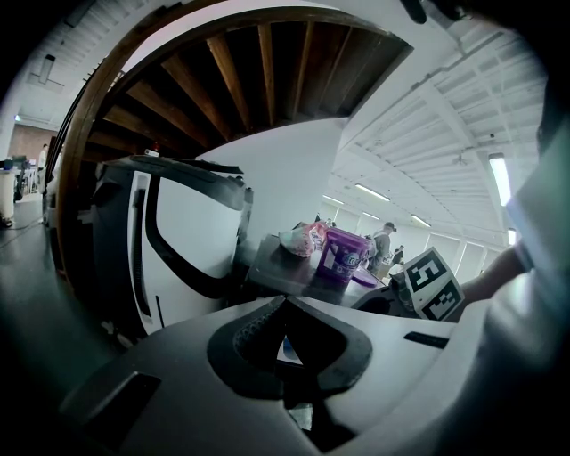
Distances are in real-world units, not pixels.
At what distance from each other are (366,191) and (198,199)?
451.6cm

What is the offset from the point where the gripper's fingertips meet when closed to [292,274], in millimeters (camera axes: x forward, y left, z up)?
(271, -19, -77)

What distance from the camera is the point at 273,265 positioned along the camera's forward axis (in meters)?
0.401

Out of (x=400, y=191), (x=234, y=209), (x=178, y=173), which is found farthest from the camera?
(x=400, y=191)

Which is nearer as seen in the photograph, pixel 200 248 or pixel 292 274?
pixel 292 274

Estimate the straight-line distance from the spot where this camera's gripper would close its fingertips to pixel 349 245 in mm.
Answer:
360

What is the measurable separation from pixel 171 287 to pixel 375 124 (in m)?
2.286

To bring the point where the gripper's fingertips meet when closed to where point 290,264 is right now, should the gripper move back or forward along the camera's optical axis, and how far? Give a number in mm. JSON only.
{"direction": "forward", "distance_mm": 341}

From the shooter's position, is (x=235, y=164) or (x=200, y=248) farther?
(x=235, y=164)

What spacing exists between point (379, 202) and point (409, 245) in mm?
2005

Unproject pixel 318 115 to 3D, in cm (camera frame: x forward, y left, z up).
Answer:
(138.4, -44.4, 146.0)

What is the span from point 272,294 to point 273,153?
165.3cm

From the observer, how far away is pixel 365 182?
3356 millimetres

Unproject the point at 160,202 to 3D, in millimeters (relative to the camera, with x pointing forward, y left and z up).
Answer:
(331, 382, 86)

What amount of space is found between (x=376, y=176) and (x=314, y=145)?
7.359 ft

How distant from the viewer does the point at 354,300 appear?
0.329m

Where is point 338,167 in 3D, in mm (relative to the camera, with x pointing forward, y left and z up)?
(3202, -1448, 1626)

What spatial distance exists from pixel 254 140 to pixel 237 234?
1.419 meters

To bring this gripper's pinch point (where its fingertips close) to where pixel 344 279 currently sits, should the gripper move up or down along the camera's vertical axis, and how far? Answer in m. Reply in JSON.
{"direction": "down", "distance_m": 0.119}

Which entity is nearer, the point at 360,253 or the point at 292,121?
the point at 360,253

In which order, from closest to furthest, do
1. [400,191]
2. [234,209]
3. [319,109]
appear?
[234,209] → [319,109] → [400,191]

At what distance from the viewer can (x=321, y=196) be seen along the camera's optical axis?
5.616 feet

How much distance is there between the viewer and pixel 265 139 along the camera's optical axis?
1474mm

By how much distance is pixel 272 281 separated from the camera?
0.308 meters

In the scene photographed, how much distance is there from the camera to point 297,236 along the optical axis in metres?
0.568

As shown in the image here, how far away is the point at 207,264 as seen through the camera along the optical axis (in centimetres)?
44.8

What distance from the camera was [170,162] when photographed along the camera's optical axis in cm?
35.7
